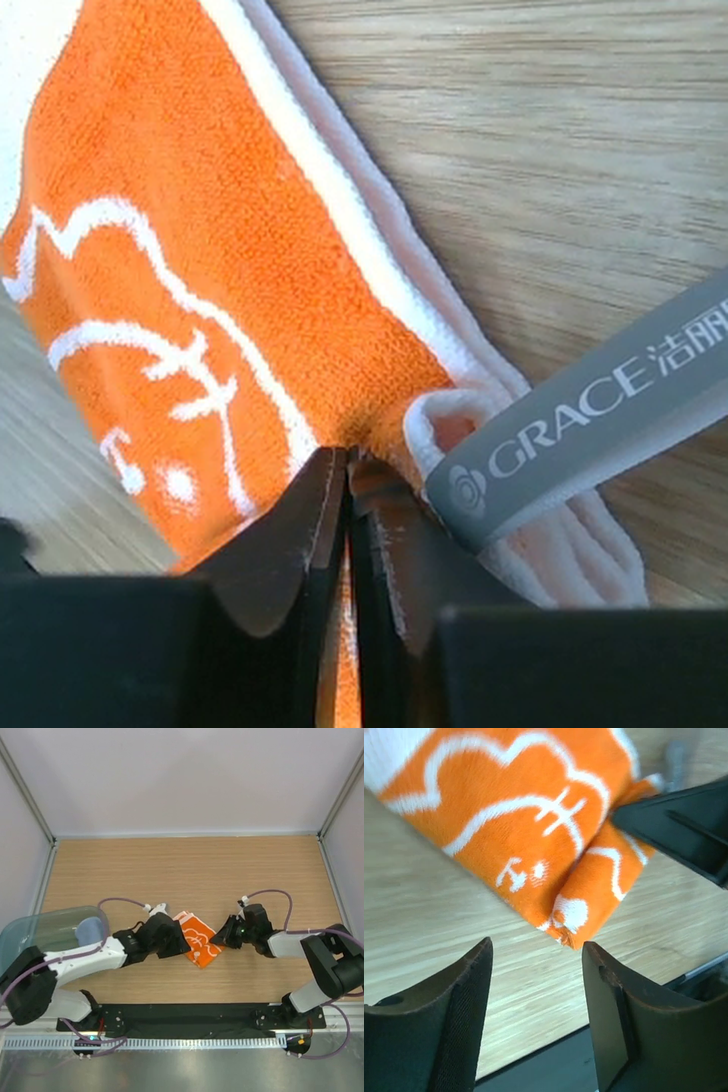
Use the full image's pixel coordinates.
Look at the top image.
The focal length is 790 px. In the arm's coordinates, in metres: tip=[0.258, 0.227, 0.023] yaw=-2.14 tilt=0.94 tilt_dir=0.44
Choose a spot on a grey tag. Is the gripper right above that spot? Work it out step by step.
Grey tag: at (650, 386)
Going straight down, the gripper lands at: (400, 448)
Gap right in the picture ≈ 0.056 m
Gap up in the picture ≈ 0.037 m
Picture right, in the arm's axes = (cos(yaw), sin(yaw)) = (cos(-2.14), sin(-2.14)) = (-0.539, -0.842)
Picture up, in the arm's axes = (-sin(yaw), cos(yaw)) = (0.842, -0.539)
Move = gap right · picture right + gap up · picture up = 0.056 · (-0.539, -0.842) + 0.037 · (0.842, -0.539) = (0.001, -0.067) m
Goal = tip + move = (0.258, 0.227) + (0.001, -0.067) = (0.259, 0.160) m
Length of the move = √(0.001² + (-0.067)²) = 0.067 m
Lined up (within 0.02 m)? 0.067 ≥ 0.02, so no
